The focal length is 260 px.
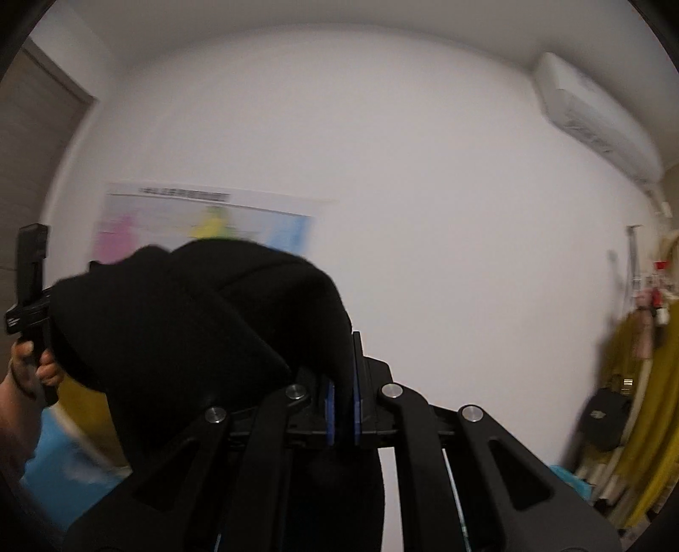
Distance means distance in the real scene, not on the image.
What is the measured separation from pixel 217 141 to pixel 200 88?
384 mm

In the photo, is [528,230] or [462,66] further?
[462,66]

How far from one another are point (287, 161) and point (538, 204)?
743mm

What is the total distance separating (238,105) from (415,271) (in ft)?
2.554

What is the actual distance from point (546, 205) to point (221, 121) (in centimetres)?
107.3

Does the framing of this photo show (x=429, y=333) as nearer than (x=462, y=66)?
Yes

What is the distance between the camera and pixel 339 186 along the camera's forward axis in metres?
0.628

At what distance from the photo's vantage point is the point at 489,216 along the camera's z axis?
23.53 inches

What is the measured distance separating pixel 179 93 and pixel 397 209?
3.422 ft

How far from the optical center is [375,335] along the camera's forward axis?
566 millimetres

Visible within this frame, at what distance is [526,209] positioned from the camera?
0.595m

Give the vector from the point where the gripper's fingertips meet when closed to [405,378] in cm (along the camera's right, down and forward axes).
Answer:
(14.3, 19.7, 41.6)

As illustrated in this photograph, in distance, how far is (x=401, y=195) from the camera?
617 mm

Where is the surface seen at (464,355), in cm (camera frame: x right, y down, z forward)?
(28.7, 18.8, 54.3)

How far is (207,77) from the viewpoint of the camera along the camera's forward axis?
0.750 meters

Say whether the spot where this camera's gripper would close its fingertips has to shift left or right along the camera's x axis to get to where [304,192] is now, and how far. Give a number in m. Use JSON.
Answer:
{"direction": "left", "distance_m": 0.095}

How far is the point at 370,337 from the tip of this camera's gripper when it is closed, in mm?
453

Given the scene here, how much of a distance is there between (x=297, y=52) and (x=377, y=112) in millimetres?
488

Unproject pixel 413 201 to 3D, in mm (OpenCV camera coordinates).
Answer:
(178, -182, 613)

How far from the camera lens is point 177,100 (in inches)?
29.39

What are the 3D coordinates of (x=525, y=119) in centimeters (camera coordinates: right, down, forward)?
(68.0, -57.8, 65.6)

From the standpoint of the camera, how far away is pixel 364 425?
0.203 feet

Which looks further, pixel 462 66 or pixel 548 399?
pixel 462 66

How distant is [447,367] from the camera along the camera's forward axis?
542mm

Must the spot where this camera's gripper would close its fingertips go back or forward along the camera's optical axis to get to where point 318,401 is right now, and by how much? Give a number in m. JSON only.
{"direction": "back", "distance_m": 0.057}
